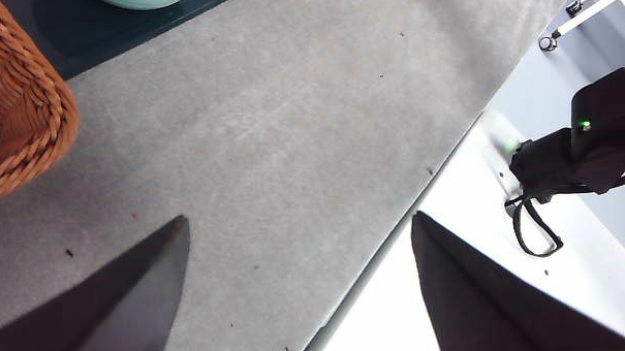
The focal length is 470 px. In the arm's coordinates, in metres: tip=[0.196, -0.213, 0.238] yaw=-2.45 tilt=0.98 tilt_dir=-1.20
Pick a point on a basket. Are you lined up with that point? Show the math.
Basket: pixel (20, 107)
Where the gripper would land if lowered straight down: (154, 330)
Offset right in the picture ≈ -0.101 m
Offset up in the picture ≈ 0.104 m
Picture right, in the arm's axes = (cos(yaw), sin(yaw)) = (cos(-2.45), sin(-2.45)) = (-0.770, -0.638)
Picture up, in the arm's axes = (-sin(yaw), cos(yaw)) = (0.638, -0.770)
Move = offset right × picture right + offset up × picture up = -0.101 × (-0.770, -0.638) + 0.104 × (0.638, -0.770) = (0.144, -0.016) m
Target = tip + move = (0.196, -0.213) + (0.144, -0.016) = (0.340, -0.229) m
Distance to move = √(0.144² + (-0.016)²) = 0.145 m
Lined up (within 0.02 m)? 0.145 ≥ 0.02, so no
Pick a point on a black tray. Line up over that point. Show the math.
Black tray: pixel (77, 30)
Where the gripper would land if lowered straight down: (154, 330)
Offset right in the picture ≈ -0.089 m
Offset up in the picture ≈ 0.193 m
Picture right, in the arm's axes = (cos(yaw), sin(yaw)) = (cos(-2.45), sin(-2.45)) = (-0.770, -0.638)
Picture up, in the arm's axes = (-sin(yaw), cos(yaw)) = (0.638, -0.770)
Move = offset right × picture right + offset up × picture up = -0.089 × (-0.770, -0.638) + 0.193 × (0.638, -0.770) = (0.192, -0.092) m
Target = tip + move = (0.196, -0.213) + (0.192, -0.092) = (0.388, -0.305) m
Distance to move = √(0.192² + (-0.092)²) = 0.213 m
Already lined up (within 0.02 m)? 0.213 ≥ 0.02, so no
